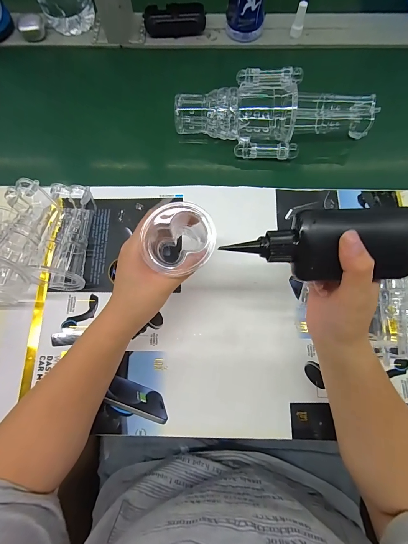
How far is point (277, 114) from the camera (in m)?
0.393
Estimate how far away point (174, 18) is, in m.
0.491
